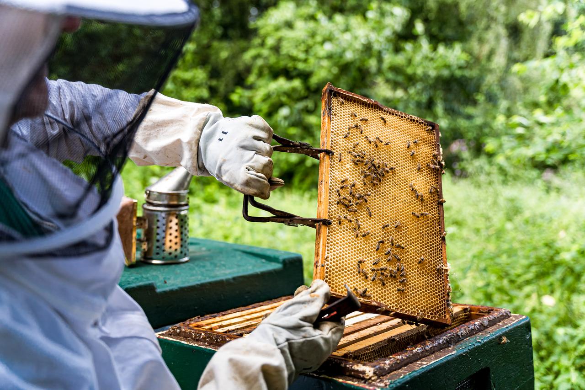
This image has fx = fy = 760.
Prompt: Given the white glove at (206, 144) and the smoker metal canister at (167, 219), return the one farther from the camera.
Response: The smoker metal canister.

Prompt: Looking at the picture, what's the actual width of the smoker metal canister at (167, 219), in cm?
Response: 9.7cm.

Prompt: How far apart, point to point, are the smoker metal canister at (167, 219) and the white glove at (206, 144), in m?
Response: 0.428m.

